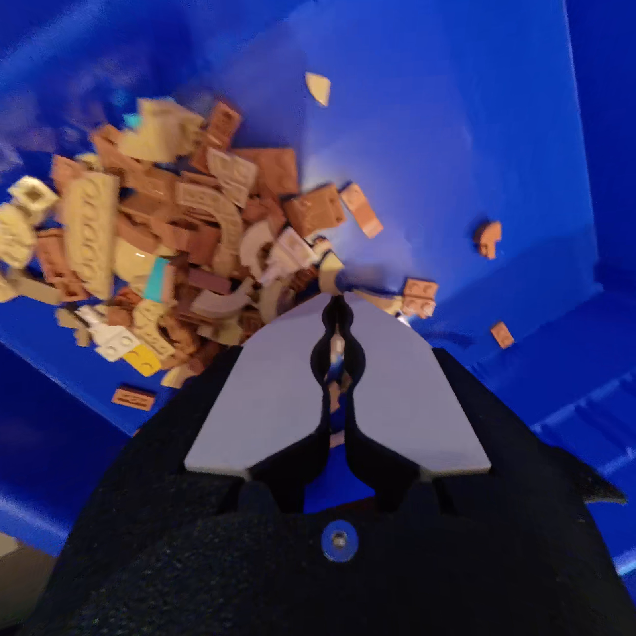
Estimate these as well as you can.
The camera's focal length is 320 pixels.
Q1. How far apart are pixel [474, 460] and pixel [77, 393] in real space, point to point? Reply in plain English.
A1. That's roughly 0.172 m.

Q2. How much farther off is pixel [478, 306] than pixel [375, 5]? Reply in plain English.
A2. Roughly 0.057 m.

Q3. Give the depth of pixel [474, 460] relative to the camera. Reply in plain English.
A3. About 0.064 m from the camera.

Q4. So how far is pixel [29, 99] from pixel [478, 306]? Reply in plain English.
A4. It comes to 0.184 m.

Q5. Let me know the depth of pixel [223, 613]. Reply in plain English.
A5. 0.043 m, roughly.

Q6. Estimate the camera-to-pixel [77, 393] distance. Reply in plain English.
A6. 0.158 m from the camera.

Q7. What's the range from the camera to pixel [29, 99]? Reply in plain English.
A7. Around 0.083 m.

